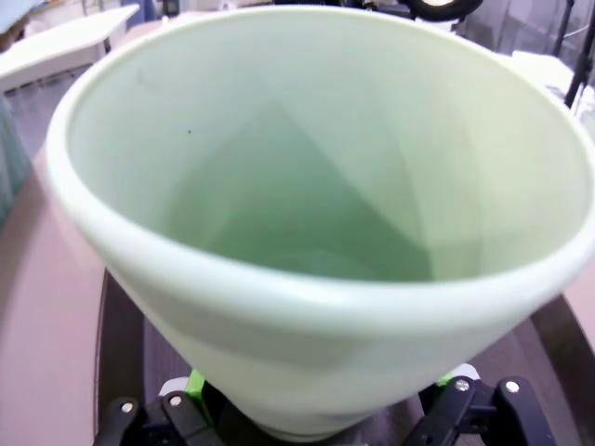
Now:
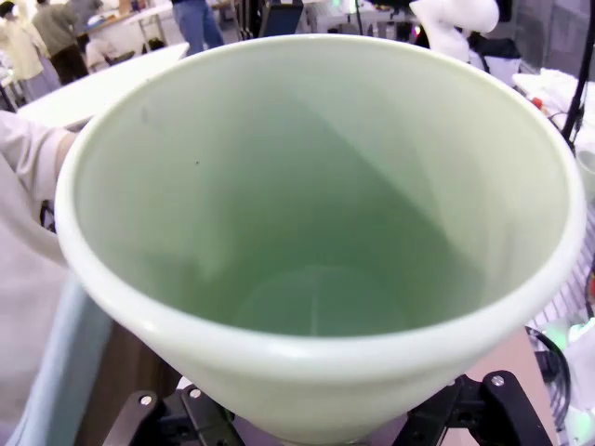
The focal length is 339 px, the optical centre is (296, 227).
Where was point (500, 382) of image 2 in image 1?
on the gripper
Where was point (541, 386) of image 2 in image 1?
out of view
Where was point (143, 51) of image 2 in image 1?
hidden
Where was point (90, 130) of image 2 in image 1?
on the gripper
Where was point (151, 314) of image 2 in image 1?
on the gripper
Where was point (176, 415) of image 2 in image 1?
on the gripper
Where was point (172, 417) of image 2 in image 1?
on the gripper
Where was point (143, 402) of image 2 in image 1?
on the gripper
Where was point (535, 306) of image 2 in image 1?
on the gripper
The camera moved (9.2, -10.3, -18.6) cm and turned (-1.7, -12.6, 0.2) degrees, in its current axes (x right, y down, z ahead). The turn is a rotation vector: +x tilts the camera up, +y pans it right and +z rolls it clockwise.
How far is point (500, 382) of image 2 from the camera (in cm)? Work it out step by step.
In image 1: it moves with the camera, so can't triangulate
Depth by eye ≈ 8.4 cm
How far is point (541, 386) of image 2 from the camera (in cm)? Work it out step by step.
In image 1: out of view, so can't triangulate
Depth by eye ≈ 29.3 cm
